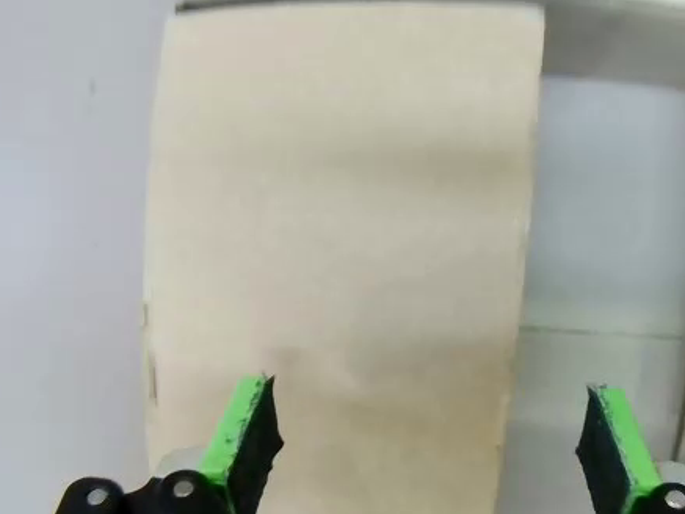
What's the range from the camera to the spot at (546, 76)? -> around 24.8 cm
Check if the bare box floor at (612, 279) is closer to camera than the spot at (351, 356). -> nope
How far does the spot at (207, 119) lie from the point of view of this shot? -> around 17.5 cm
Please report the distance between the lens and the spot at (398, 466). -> around 17.0 cm
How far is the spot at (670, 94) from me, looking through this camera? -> around 23.4 cm
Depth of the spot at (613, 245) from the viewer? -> around 24.6 cm
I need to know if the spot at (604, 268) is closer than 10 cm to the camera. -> nope
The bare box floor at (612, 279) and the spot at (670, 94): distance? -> around 9.6 cm
